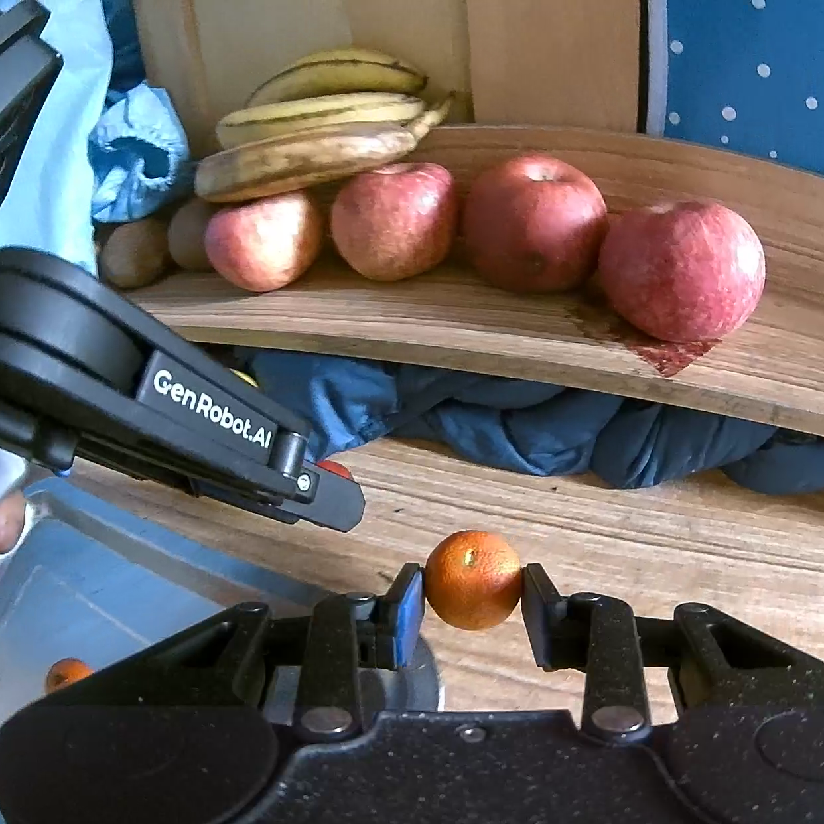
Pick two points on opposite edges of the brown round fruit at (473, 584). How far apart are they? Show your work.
Physical size ≈ 2.9 cm
Edges: (473, 531), (473, 630)
Size in pixels = 630 − 531 = 99 px
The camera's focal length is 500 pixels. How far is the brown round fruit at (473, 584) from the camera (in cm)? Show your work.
Depth = focal length × physical size ÷ size in pixels = 500 × 2.9 ÷ 99 = 14.6 cm
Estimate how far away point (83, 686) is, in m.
0.050
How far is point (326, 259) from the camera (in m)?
0.258
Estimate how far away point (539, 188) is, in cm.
18.1
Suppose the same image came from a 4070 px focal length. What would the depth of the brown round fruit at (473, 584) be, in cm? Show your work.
Depth = focal length × physical size ÷ size in pixels = 4070 × 2.9 ÷ 99 = 119.2 cm
